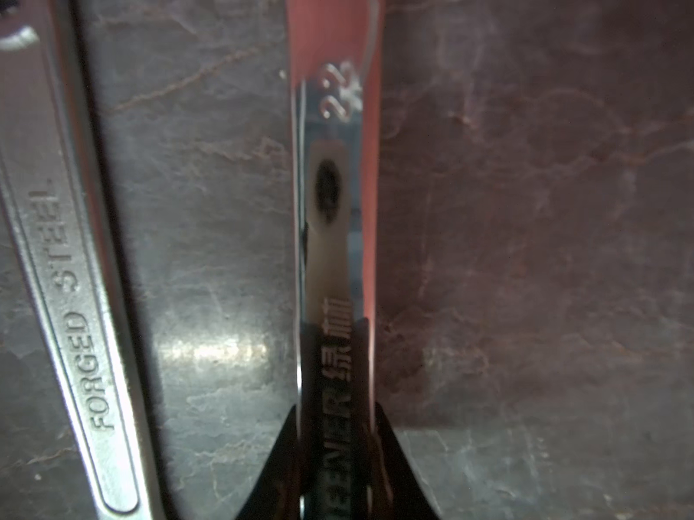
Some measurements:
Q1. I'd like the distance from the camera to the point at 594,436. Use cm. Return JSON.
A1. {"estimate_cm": 10.3}

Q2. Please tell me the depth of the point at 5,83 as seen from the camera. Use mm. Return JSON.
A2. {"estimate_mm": 66}

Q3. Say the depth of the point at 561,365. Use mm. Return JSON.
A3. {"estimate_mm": 95}

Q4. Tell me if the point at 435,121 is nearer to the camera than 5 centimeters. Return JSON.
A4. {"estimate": false}

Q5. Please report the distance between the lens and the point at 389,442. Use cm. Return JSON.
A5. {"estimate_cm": 7.4}

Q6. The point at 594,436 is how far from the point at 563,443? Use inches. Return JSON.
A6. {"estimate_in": 0.4}

